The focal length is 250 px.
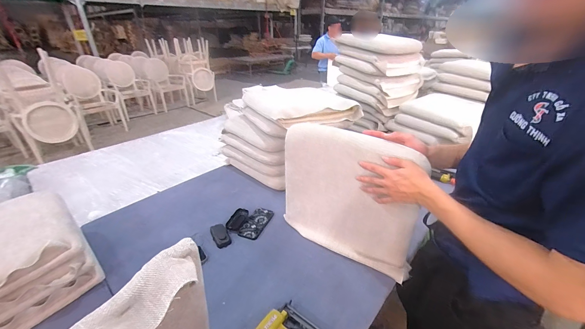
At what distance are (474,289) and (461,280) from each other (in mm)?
30

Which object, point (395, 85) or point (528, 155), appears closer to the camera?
point (528, 155)

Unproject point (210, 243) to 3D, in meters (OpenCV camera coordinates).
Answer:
(-0.296, 0.282, 0.905)

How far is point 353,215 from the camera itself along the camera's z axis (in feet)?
2.613

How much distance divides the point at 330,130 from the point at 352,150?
0.085 m

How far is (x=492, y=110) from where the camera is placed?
50.1 centimetres

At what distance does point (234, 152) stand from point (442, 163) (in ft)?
3.270

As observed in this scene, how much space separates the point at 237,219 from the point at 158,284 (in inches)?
27.20

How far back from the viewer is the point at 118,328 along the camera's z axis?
0.266 m

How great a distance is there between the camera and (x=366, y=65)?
169.7 centimetres

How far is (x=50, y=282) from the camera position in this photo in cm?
63.8

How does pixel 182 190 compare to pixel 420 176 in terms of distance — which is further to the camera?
pixel 182 190

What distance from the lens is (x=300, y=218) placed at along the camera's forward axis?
925 millimetres

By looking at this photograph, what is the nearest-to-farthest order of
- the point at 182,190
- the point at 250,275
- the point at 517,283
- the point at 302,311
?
the point at 517,283
the point at 302,311
the point at 250,275
the point at 182,190

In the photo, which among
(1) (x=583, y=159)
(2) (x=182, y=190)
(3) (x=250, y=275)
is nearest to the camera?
(1) (x=583, y=159)

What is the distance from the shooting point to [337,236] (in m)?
0.859

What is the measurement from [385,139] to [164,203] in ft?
3.130

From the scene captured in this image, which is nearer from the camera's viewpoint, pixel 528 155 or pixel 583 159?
pixel 583 159

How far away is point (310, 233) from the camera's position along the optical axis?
2.988ft

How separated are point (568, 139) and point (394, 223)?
0.432 metres

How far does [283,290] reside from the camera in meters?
0.719

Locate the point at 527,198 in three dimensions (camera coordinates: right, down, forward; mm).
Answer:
(381, 55, 409)

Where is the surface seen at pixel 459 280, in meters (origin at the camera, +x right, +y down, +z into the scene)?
(0.379, 0.264, 0.572)
